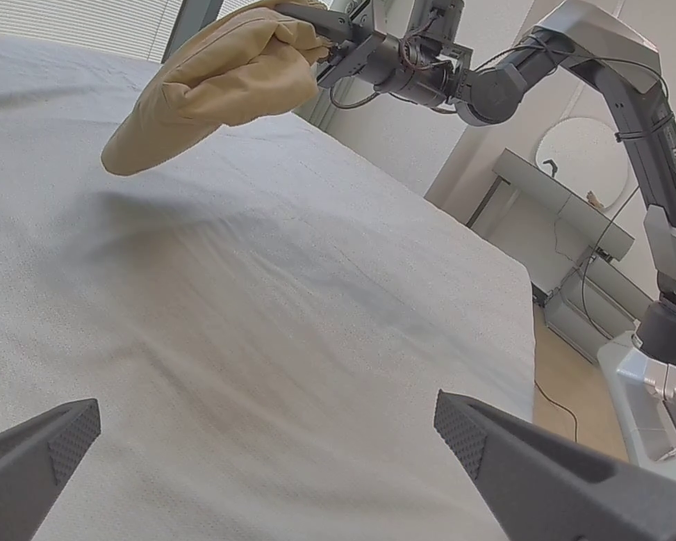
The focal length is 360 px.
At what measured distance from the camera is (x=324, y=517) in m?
0.222

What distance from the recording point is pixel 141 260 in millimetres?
308

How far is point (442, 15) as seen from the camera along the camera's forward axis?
33.9cm

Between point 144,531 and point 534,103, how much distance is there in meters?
2.937

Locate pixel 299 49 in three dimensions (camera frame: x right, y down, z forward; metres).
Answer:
(-0.026, -0.183, 0.264)

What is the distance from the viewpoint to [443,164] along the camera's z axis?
2.041 metres

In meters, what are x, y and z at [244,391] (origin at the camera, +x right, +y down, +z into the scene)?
(-0.070, 0.096, 0.271)

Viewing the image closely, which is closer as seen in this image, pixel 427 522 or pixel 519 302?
pixel 427 522

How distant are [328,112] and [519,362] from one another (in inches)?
72.41

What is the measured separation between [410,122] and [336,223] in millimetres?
1662

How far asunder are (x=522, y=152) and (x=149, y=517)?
9.369 feet

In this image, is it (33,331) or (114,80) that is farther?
(114,80)

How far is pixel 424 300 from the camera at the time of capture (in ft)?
1.881

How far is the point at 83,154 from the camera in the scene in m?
0.376

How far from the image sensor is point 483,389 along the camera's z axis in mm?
462

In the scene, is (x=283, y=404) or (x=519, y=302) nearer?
(x=283, y=404)

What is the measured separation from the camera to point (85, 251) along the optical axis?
0.888 ft

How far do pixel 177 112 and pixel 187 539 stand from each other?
0.265 meters

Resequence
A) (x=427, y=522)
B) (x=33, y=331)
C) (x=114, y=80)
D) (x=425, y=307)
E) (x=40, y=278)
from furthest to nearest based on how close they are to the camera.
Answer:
(x=114, y=80) > (x=425, y=307) > (x=427, y=522) > (x=40, y=278) > (x=33, y=331)

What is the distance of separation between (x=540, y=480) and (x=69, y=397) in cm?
23.6

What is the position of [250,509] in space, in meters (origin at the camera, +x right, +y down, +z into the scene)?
(-0.047, 0.150, 0.200)

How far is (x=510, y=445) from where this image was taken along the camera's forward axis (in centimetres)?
7.6

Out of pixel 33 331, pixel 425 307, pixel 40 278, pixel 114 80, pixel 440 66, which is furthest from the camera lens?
pixel 114 80
